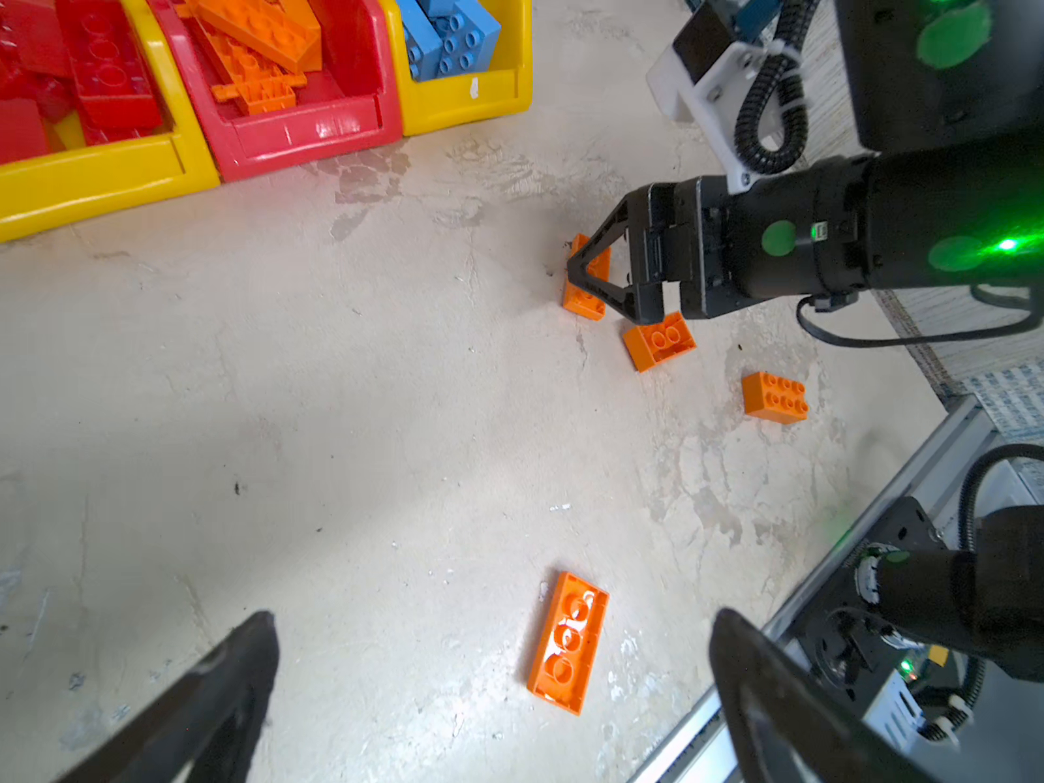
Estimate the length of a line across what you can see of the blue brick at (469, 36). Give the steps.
True size ≈ 4.3 cm
Opposite edges: (442, 39), (499, 33)
Size in pixels = √((499 - 442)² + (39 - 33)²) = 57 px
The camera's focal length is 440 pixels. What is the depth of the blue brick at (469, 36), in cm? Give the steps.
Depth = focal length × true size / size in pixels = 440 × 4.3 / 57 = 33.2 cm
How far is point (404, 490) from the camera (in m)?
0.262
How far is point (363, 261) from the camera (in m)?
0.298
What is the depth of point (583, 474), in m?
0.305
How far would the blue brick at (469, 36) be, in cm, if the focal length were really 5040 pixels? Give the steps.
Depth = focal length × true size / size in pixels = 5040 × 4.3 / 57 = 380.2 cm
